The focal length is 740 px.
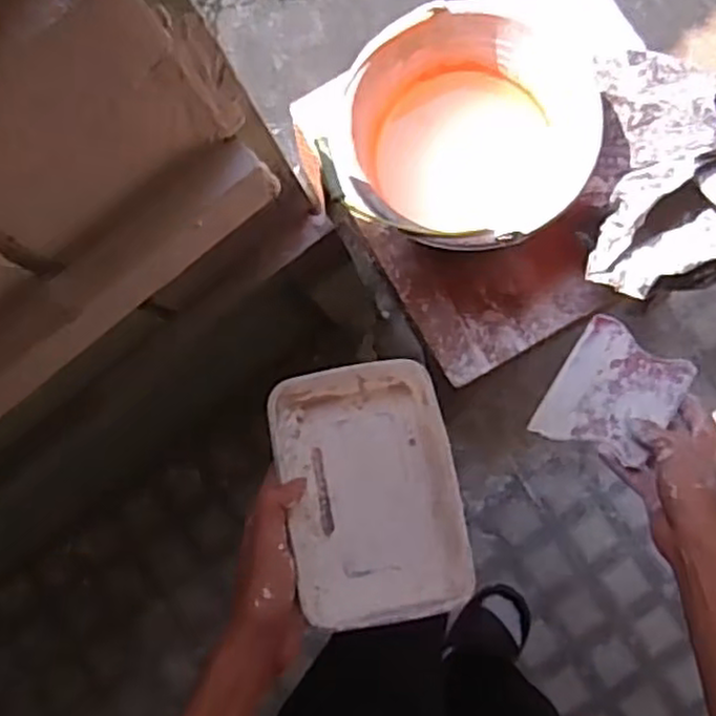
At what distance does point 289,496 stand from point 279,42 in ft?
4.066

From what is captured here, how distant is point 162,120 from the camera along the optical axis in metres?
0.525

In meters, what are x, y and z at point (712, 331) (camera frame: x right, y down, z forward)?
(0.650, -0.049, 1.360)

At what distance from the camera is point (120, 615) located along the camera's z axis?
1439 mm

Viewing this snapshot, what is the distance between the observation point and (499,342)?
96.3 centimetres

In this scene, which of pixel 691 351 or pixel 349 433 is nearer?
pixel 349 433

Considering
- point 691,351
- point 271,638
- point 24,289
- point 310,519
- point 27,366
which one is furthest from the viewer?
point 691,351

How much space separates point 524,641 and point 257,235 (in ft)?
2.947

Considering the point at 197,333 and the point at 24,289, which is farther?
the point at 197,333

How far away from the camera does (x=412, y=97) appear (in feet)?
3.214

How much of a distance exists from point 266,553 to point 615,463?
12.51 inches

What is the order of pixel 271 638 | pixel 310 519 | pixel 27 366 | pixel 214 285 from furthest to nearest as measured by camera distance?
pixel 214 285 → pixel 27 366 → pixel 310 519 → pixel 271 638

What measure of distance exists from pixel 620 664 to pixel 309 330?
2.738 ft

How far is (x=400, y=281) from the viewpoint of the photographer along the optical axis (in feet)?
3.195

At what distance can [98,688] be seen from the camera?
4.704ft

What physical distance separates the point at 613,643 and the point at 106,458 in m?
0.994

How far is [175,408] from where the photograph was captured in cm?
141.6

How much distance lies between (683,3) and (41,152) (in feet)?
4.631

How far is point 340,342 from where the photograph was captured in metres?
1.436

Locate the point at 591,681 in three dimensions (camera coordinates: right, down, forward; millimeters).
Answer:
(421, 584, 1338)

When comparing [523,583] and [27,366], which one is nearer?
[27,366]

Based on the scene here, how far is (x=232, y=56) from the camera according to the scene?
1.471 metres

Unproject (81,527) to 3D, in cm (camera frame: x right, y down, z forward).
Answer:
(-52.7, 32.3, 141.3)
